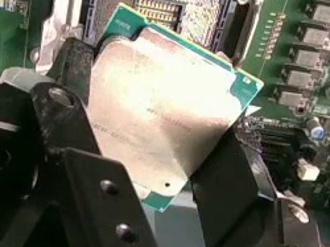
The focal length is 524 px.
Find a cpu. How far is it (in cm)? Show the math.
Location: (165, 99)
Opposite edges: (91, 74), (213, 148)
Apparent size = sqrt((213 - 91)^2 + (148 - 74)^2) = 143 px
Real size: about 3.9 cm
Depth = focal length * real size / apparent size = 524 * 3.9 / 143 = 14.3 cm
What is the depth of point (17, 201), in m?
0.107
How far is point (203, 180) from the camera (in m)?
0.147
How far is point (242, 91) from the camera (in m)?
0.141
